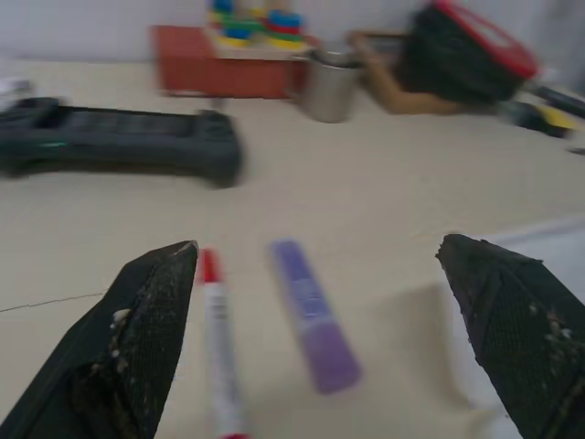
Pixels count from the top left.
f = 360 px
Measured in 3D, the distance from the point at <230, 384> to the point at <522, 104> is 601 millimeters.
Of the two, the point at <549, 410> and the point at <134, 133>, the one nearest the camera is the point at <549, 410>.
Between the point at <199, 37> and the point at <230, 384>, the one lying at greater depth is the point at <199, 37>.
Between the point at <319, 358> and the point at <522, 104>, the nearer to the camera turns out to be the point at <319, 358>.
